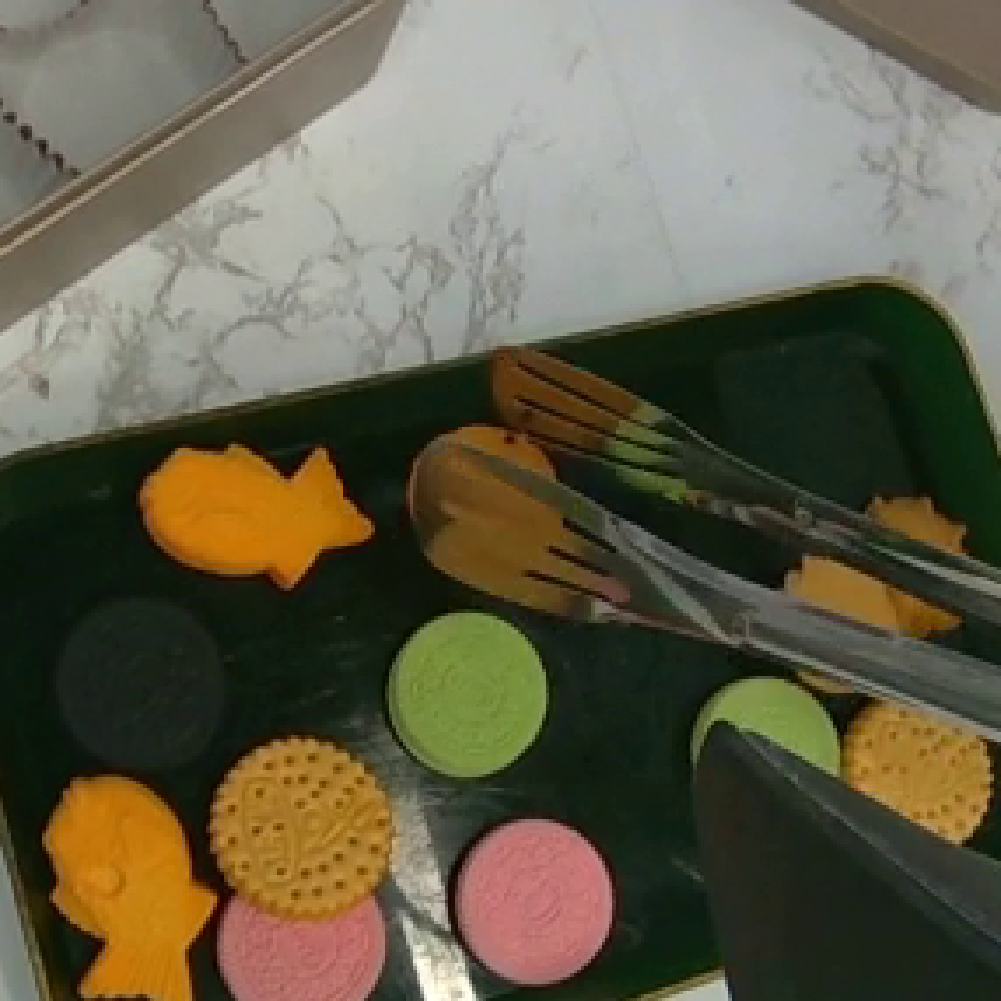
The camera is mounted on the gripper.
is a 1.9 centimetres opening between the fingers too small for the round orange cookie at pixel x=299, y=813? Yes.
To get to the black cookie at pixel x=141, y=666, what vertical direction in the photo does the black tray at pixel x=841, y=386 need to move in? Down.
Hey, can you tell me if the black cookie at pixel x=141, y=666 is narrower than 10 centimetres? Yes.
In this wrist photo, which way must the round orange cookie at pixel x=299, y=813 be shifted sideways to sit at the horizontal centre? Right.
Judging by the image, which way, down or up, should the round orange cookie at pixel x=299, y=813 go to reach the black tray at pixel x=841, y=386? Up.
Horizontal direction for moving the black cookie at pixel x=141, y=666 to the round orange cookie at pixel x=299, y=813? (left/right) Right.
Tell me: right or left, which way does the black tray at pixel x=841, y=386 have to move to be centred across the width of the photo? Left.
